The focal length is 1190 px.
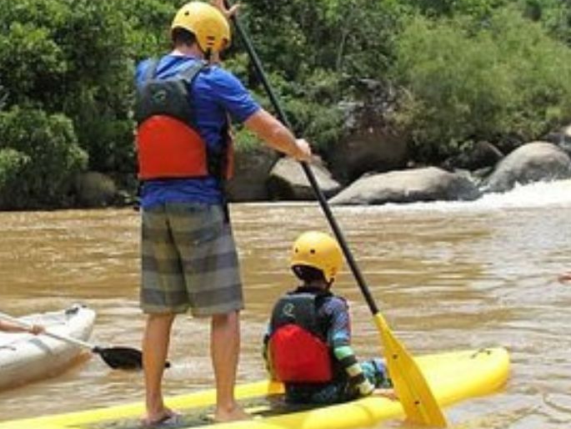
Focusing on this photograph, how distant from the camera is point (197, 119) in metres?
4.31

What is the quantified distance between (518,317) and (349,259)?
306 cm

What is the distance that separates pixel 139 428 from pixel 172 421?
15 cm

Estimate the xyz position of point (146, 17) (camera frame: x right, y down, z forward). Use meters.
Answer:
(-2.78, -3.95, 23.68)

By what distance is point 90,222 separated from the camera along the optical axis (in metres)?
17.2

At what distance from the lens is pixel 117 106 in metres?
22.6

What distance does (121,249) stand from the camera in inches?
519

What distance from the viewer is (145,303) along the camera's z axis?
14.7 feet

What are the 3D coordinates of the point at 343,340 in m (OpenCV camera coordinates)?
(0.22, 0.49, 4.67)

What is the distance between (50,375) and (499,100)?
19.2 metres

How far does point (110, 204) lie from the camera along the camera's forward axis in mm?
21220

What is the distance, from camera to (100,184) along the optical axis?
69.9 ft

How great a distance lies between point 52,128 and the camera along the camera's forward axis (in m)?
20.3

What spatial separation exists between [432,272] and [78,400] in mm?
5485

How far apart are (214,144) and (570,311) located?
4.37 m

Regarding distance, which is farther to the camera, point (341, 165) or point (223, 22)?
point (341, 165)

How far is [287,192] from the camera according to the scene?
2223 centimetres

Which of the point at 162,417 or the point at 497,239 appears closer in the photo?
the point at 162,417

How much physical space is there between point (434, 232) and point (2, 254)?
17.5ft

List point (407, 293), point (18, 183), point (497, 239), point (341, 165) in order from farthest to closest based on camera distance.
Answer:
1. point (341, 165)
2. point (18, 183)
3. point (497, 239)
4. point (407, 293)

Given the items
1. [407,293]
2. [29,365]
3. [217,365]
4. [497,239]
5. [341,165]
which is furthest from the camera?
[341,165]

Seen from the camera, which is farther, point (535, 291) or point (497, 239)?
point (497, 239)

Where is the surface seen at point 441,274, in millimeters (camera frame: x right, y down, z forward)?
(1324, 507, 10319)
